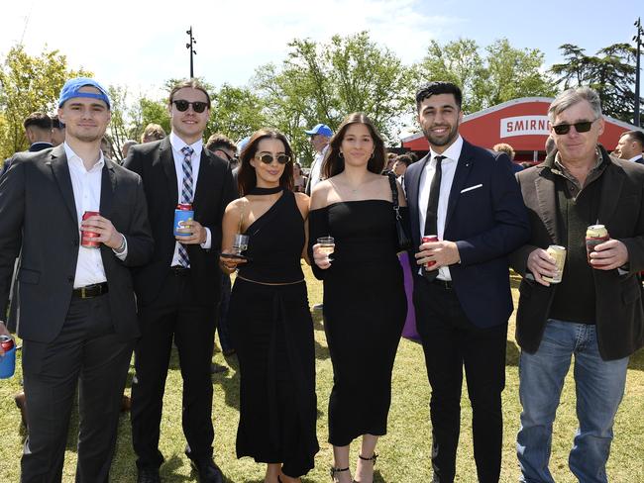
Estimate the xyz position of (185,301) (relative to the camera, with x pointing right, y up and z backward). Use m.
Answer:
(-0.99, -0.43, -3.34)

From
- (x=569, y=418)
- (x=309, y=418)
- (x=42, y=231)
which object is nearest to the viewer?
(x=42, y=231)

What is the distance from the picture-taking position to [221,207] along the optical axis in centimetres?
352

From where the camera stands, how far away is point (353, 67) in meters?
41.3

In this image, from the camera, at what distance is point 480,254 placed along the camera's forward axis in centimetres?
286

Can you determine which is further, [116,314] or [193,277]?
[193,277]

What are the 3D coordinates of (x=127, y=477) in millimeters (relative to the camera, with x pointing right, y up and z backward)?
(-1480, -1797, -3504)

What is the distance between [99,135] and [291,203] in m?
1.35

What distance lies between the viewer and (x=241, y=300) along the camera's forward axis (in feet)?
10.9

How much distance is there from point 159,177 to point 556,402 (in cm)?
309

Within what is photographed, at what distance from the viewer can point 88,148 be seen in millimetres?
2734

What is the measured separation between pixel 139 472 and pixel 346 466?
153 cm

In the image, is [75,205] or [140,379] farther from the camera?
[140,379]

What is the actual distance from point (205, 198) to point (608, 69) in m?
52.7

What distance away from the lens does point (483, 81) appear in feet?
157

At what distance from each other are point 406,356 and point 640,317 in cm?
337

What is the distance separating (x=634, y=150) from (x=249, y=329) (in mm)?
7098

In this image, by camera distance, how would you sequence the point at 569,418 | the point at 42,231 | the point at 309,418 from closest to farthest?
the point at 42,231, the point at 309,418, the point at 569,418

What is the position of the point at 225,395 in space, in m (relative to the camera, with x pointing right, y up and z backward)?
(-1.03, -1.64, -4.92)

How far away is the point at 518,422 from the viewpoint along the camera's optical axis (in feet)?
14.1

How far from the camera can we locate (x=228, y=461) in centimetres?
372

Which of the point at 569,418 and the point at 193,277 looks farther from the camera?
the point at 569,418

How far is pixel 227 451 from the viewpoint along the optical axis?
3.86 m
